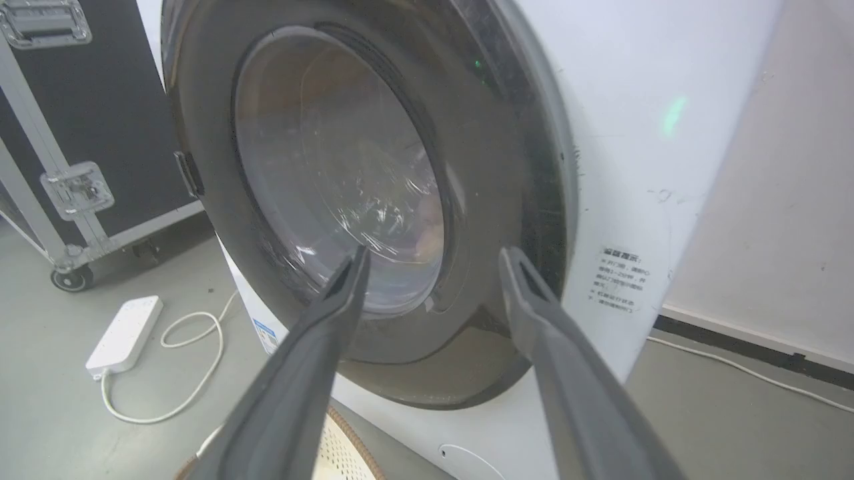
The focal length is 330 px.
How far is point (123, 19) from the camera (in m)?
0.792
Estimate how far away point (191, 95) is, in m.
0.363
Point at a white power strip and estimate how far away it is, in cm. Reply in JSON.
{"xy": [114, 357], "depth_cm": 71.7}
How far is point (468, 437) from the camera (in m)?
0.418
